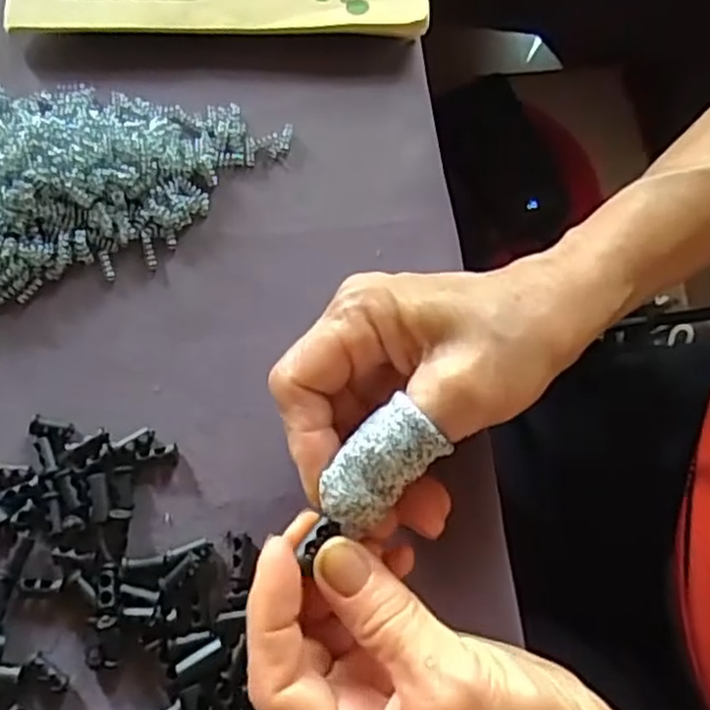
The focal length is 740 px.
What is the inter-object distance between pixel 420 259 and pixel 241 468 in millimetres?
117

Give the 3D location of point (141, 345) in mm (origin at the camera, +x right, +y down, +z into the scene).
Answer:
(-90, -5, 300)

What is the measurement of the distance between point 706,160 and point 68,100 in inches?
10.89

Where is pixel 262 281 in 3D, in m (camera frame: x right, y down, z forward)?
(-0.041, -0.033, 0.312)

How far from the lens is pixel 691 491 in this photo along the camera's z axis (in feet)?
1.224

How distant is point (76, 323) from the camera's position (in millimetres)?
300

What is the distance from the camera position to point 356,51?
34.9 centimetres

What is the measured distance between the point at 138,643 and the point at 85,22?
0.906 ft

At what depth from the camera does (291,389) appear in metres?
0.240

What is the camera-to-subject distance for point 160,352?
0.300m

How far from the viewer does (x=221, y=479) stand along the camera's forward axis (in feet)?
0.947

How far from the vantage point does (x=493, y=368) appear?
23.3cm

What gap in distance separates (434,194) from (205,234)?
0.344 feet

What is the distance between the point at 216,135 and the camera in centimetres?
32.7

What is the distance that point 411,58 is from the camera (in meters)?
0.357

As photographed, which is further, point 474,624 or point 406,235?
point 406,235

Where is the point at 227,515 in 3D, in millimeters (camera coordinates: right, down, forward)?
(-50, 59, 285)

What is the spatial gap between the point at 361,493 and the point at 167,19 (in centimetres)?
24.7

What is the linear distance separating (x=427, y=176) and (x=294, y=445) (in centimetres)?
15.5

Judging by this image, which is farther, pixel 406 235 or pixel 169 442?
pixel 406 235
